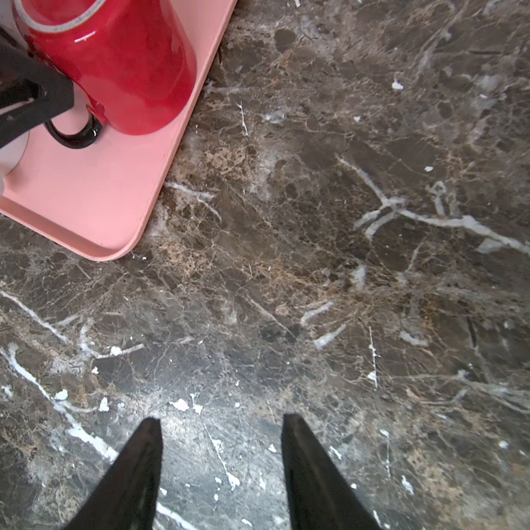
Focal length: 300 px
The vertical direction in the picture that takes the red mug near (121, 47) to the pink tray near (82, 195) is down.
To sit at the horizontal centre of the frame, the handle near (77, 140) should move right.
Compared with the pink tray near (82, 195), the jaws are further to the right in the image.
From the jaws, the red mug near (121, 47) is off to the left as seen in the photo.
